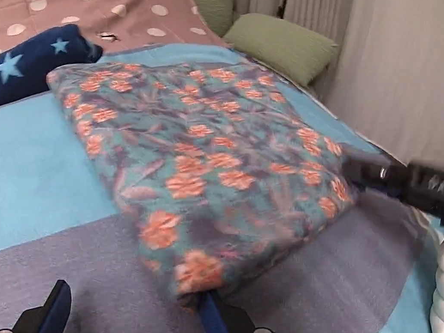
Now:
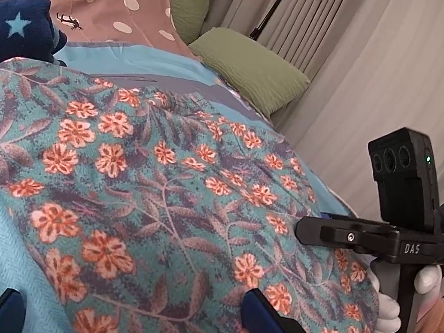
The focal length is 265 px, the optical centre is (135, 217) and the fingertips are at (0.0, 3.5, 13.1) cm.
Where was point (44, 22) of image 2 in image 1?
[78, 40]
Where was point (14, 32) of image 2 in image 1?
[59, 50]
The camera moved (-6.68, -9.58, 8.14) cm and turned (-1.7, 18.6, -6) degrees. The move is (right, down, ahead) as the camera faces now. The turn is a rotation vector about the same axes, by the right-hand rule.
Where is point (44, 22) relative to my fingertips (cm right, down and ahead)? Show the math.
Match in image 1: (78, 40)
Lens distortion: too large to triangulate
Depth ≈ 20.1 cm
Right of the camera ≈ -9.2 cm
Down from the camera ≈ -19.7 cm
Offset = (right, down, depth) − fingertips = (-9.2, -19.7, 20.1) − (0.0, 3.5, 13.1) = (-9.2, -23.2, 7.0) cm
Between the fingers? no
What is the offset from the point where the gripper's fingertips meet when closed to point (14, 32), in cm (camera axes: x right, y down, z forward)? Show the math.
Match in image 1: (59, 50)
Lens distortion: too large to triangulate
Depth ≈ 18.9 cm
Right of the camera ≈ -11.7 cm
Down from the camera ≈ -17.9 cm
Offset = (right, down, depth) − fingertips = (-11.7, -17.9, 18.9) − (0.0, 3.5, 13.1) = (-11.7, -21.4, 5.8) cm
Between the fingers? no
